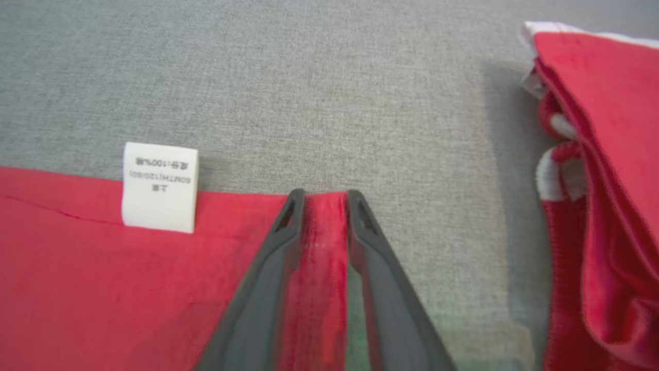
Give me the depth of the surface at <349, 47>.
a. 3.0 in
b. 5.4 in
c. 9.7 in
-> b
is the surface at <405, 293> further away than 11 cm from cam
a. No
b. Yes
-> a
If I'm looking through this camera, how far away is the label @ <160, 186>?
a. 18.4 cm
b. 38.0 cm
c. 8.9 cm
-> c
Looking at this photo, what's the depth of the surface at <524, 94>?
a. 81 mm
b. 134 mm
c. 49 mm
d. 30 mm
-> b
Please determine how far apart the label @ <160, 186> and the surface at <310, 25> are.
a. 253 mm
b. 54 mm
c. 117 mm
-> c
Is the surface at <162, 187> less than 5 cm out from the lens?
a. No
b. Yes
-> a
